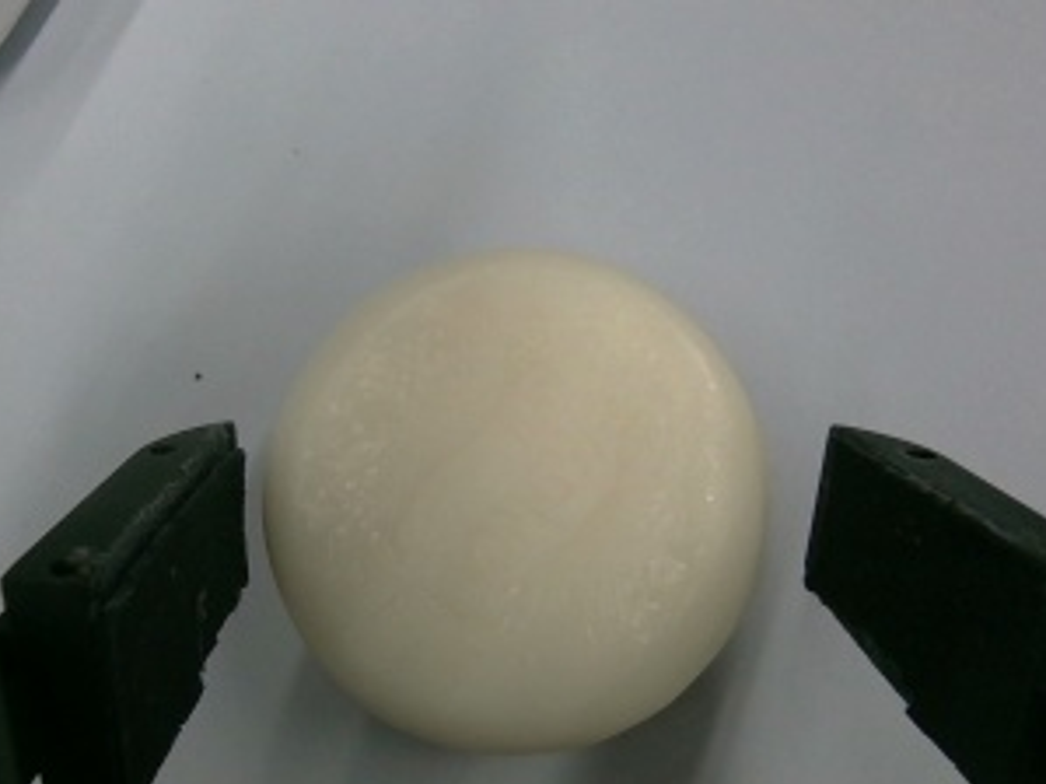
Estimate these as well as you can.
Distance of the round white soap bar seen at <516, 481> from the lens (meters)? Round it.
0.09 meters.
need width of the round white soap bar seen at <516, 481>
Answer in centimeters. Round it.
6 centimeters.
